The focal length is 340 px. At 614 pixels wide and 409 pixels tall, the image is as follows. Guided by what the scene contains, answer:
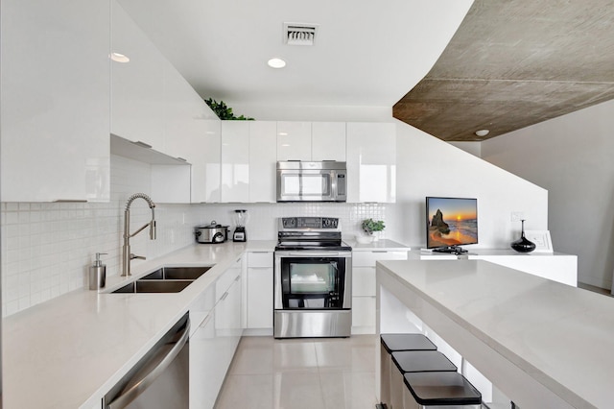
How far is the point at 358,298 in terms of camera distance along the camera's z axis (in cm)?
328

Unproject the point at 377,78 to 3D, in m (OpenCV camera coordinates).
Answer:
(0.64, -1.15, 3.08)

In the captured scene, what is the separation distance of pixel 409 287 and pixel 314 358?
1.50 metres

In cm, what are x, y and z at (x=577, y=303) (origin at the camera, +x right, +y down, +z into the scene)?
(106, 39, 133)

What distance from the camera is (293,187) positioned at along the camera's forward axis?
347cm

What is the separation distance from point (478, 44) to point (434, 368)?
8.56 feet

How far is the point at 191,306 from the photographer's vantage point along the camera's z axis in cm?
163

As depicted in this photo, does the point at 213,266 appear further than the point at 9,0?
Yes

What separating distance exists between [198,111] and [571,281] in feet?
13.9

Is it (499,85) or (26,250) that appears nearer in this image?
(26,250)

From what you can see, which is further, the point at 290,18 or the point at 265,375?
the point at 265,375

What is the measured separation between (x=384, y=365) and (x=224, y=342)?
1.08 metres

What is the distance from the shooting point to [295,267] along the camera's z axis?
3219mm

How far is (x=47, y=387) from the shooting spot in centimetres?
92

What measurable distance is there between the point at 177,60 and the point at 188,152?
2.60ft

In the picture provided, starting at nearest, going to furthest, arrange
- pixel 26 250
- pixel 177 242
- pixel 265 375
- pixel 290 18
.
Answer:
pixel 26 250, pixel 290 18, pixel 265 375, pixel 177 242

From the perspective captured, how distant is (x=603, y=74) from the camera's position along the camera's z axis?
3.54m

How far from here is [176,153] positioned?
89.7 inches

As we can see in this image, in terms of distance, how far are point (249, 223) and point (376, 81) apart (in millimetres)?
2006

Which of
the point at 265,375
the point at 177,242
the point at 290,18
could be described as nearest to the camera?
the point at 290,18

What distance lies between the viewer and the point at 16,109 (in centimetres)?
101

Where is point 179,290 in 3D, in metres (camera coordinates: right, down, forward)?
(-0.80, 0.54, 2.13)

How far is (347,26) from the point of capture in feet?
7.34
